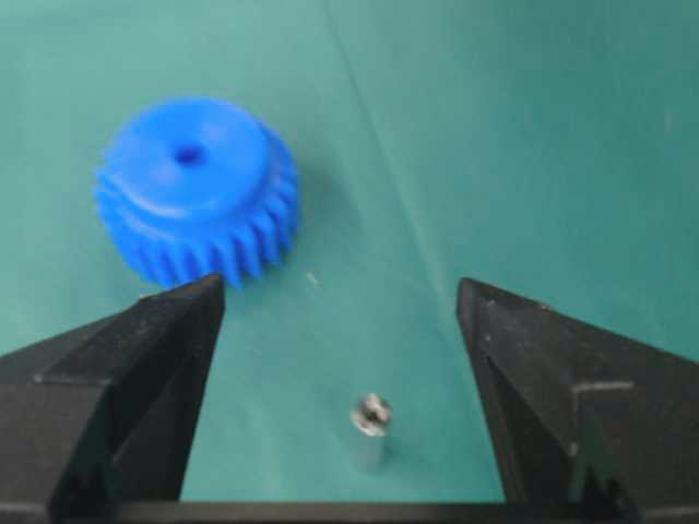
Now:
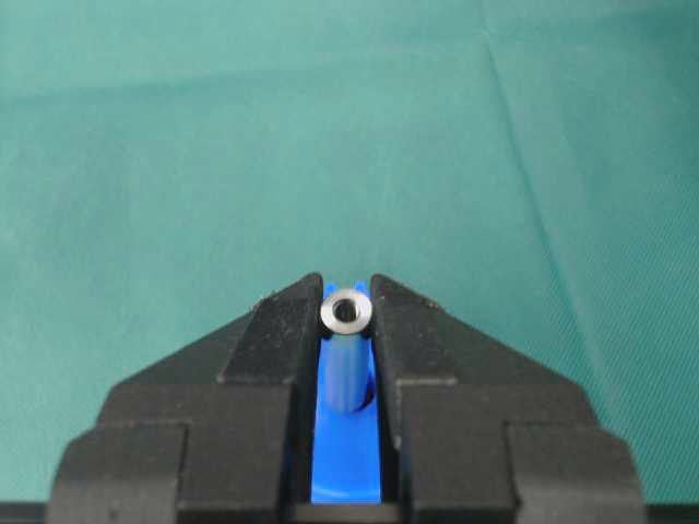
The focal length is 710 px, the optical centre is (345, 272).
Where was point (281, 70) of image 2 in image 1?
out of view
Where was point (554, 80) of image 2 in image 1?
out of view
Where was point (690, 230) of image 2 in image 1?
[464, 72]
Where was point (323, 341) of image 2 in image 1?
moved
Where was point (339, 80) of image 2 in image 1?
out of view
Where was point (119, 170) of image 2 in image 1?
[17, 63]
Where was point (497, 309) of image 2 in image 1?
[318, 133]
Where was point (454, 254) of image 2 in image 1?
[285, 100]
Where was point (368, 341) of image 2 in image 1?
moved
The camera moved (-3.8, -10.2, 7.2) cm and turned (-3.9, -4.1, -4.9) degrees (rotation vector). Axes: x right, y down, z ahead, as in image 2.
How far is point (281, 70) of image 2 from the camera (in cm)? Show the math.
In image 1: out of view, so can't triangulate
Depth by eye ≈ 31.0 cm
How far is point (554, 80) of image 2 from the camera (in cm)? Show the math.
In image 1: out of view, so can't triangulate
Depth by eye ≈ 30.6 cm
